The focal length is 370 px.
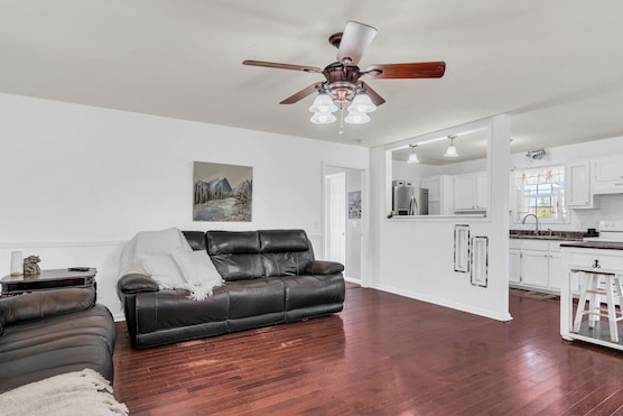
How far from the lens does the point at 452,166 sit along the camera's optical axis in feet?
25.4

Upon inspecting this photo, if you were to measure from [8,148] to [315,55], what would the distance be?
128 inches

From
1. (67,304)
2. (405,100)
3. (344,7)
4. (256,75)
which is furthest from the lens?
(405,100)

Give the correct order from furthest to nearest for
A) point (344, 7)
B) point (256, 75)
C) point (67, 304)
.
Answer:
point (256, 75)
point (67, 304)
point (344, 7)

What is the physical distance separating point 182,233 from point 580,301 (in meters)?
4.15

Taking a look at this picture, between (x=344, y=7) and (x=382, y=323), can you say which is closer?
(x=344, y=7)

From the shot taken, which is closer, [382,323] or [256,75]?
[256,75]

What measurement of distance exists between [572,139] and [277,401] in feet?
18.6

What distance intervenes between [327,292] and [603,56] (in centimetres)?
327

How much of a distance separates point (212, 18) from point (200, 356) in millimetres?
2566

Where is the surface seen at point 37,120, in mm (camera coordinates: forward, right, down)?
(3860, -2822, -898)

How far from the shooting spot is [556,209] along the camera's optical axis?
6015 millimetres

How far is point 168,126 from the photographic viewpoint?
178 inches

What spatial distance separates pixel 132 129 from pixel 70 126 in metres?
0.60

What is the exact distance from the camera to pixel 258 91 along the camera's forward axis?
11.6 feet

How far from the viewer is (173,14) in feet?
7.38

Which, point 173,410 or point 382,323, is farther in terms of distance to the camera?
point 382,323

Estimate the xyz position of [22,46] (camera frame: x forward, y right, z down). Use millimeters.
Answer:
(2699, -2065, -1153)

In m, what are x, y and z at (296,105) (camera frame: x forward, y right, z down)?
(3.95, -0.16, -1.09)

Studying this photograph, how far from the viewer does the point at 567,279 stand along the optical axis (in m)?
3.45

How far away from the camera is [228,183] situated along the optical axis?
4868 millimetres

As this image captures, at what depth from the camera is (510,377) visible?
2614 millimetres

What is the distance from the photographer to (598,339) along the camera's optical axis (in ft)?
10.7
